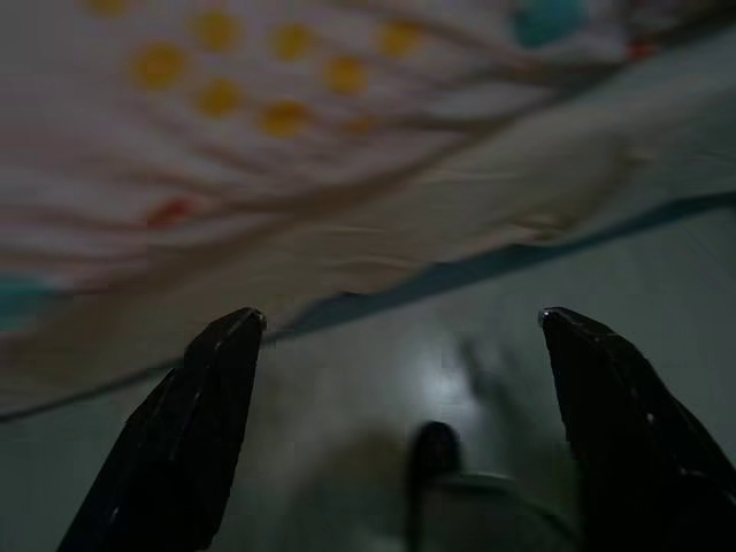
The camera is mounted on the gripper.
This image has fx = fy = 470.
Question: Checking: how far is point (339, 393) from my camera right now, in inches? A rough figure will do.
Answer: 25 in

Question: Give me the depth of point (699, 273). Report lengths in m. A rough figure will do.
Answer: 0.80 m

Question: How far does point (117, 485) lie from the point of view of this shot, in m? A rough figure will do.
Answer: 0.06 m

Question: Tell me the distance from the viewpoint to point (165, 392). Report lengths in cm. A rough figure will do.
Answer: 8 cm

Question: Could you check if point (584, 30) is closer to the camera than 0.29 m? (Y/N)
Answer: Y

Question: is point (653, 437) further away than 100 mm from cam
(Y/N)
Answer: N

